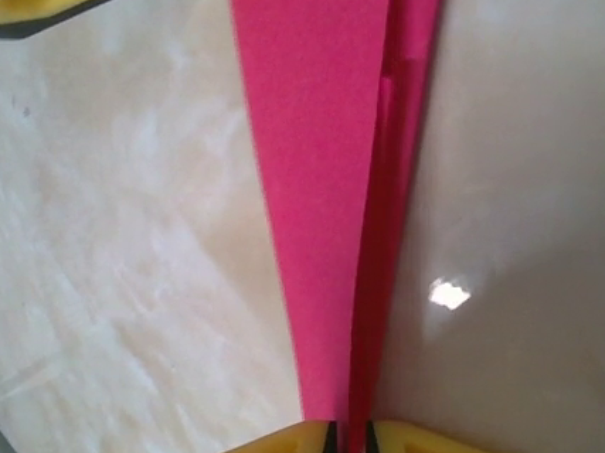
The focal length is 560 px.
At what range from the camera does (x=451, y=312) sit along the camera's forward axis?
0.265ft

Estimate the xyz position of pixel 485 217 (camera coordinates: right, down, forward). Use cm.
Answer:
(2.5, -0.1, 7.4)

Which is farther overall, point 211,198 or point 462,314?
point 211,198

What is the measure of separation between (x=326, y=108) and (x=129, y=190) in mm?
73

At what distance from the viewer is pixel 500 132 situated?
7.0 centimetres

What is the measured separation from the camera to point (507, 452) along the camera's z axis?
0.08 metres

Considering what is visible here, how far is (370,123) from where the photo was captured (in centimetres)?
8.2

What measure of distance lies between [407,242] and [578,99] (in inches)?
1.27

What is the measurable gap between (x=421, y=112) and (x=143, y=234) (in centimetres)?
8.8

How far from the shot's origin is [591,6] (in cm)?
5.9

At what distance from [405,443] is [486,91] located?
0.165ft

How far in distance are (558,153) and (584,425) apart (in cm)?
3.6

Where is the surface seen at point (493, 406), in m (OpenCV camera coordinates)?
(0.028, 0.026, 0.079)

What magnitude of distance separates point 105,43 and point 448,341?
106 mm

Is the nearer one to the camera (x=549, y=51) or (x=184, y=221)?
(x=549, y=51)

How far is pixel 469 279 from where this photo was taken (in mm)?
78

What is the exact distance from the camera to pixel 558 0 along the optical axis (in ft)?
0.20

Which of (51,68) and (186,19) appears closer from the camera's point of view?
(186,19)

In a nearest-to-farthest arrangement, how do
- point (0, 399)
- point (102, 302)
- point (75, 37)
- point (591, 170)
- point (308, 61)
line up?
point (591, 170)
point (308, 61)
point (75, 37)
point (102, 302)
point (0, 399)

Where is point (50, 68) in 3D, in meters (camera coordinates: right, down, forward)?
(-0.070, -0.044, 0.161)

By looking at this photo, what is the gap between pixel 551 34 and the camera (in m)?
0.06

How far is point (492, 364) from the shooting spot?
0.08 metres

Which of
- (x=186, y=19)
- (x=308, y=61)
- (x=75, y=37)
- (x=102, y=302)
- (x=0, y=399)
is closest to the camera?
(x=308, y=61)
